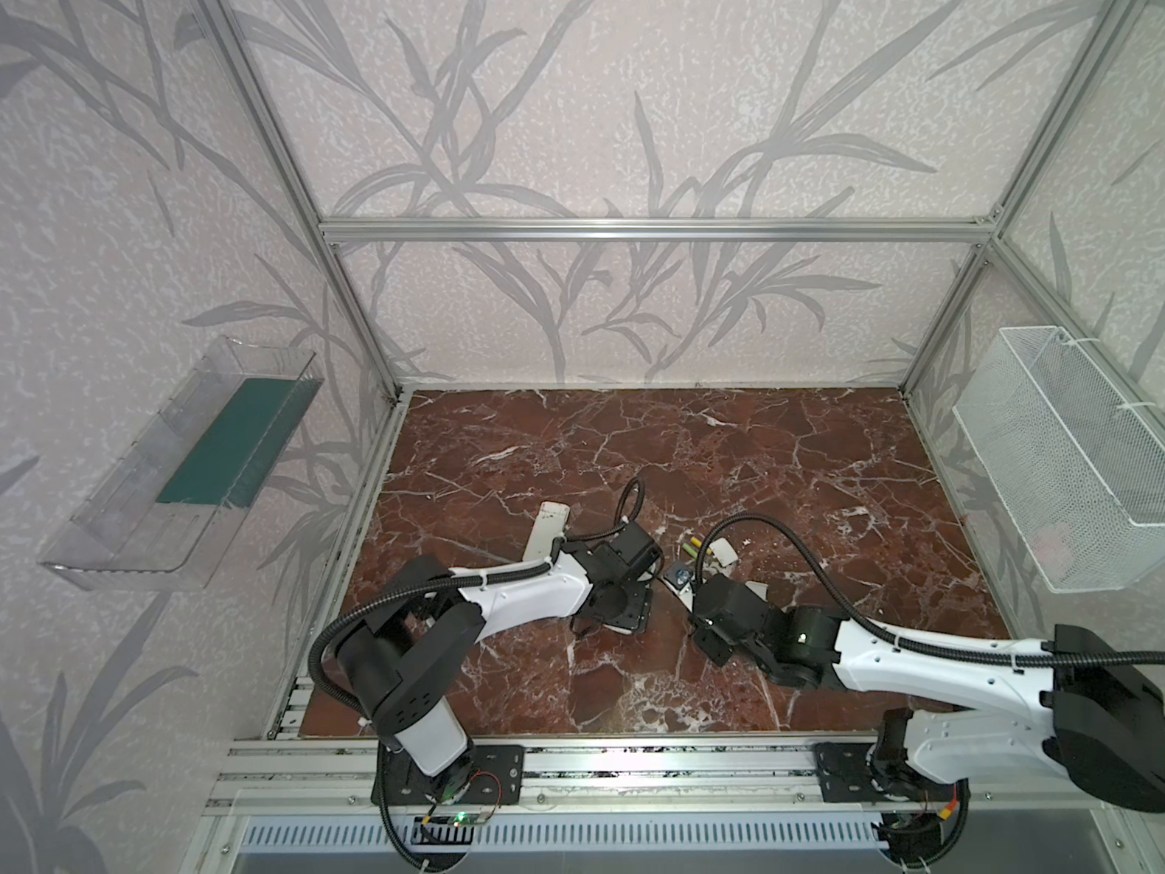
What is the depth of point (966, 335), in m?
1.098
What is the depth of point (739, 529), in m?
1.013
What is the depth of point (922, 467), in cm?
111.1
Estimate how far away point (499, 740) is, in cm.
80.2
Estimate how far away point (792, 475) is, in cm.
109.7
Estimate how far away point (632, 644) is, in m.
0.881
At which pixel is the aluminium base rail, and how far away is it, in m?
(254, 776), 0.769 m
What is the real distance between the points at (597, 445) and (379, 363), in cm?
52.0
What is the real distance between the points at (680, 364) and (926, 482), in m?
0.566
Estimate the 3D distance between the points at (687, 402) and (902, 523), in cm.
49.5
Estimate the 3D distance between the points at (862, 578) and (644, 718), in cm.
44.9
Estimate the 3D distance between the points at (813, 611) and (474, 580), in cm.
36.8
